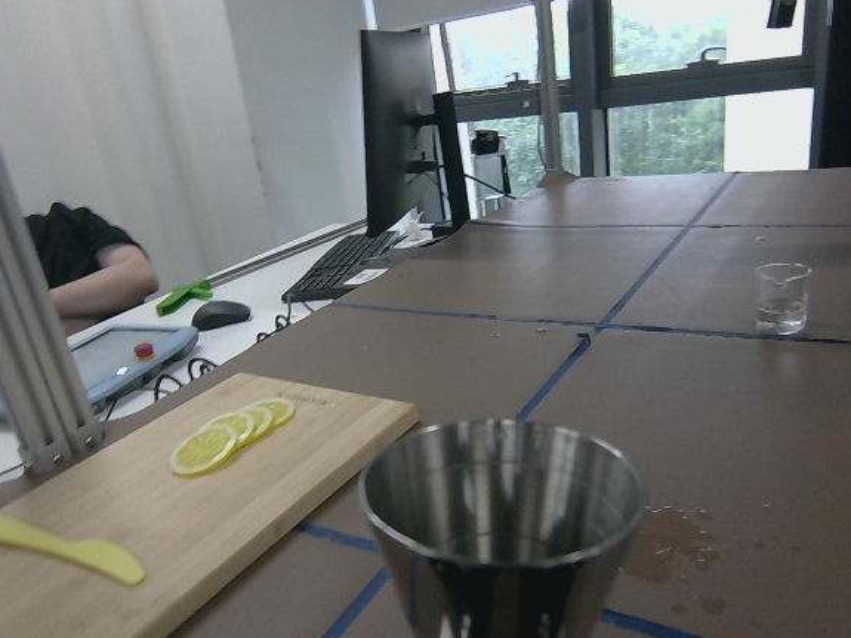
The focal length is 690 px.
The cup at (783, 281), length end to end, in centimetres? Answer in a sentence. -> Measured along its longest side, the cup at (783, 281) is about 7.2 centimetres.
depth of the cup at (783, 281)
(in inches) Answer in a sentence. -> The cup at (783, 281) is at a depth of 25.5 inches.
